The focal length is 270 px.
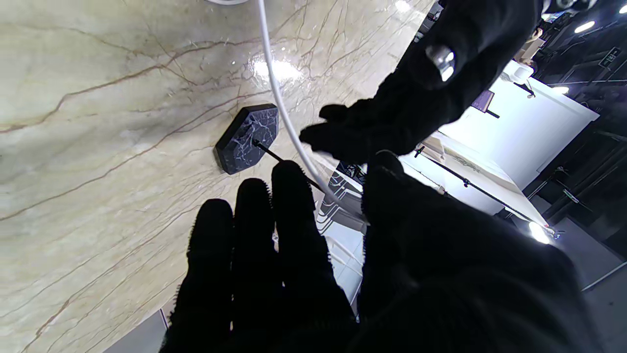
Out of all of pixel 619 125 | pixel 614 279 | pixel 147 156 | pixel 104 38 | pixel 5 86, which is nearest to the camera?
pixel 5 86

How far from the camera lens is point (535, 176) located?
3.955m

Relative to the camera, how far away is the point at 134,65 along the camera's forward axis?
167 mm

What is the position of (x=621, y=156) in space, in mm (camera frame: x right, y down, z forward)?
(3611, -239, 3050)

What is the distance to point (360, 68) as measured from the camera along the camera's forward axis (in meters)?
0.520

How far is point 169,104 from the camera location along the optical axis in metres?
0.206

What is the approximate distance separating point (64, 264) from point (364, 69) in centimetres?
53.7

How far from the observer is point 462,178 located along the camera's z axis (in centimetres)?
187.7

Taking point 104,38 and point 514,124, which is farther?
point 514,124

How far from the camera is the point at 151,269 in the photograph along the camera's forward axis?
33.3cm

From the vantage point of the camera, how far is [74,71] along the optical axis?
0.142m

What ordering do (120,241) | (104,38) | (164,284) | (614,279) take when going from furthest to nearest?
(614,279) → (164,284) → (120,241) → (104,38)

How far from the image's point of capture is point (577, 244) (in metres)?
3.038

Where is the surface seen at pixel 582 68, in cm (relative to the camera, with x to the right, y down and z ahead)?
(412.6, -165.6, 401.2)

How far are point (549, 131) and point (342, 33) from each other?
15.352 ft

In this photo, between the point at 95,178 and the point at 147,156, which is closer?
the point at 95,178

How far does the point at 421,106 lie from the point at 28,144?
0.763 ft

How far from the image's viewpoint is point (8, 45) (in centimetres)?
11.5

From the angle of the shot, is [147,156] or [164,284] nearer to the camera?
[147,156]

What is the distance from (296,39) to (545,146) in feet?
15.819

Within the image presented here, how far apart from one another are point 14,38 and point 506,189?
270.1 cm

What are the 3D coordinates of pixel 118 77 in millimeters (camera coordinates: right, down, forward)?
(-120, -61, 163)

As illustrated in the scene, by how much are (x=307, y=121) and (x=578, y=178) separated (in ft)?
15.031
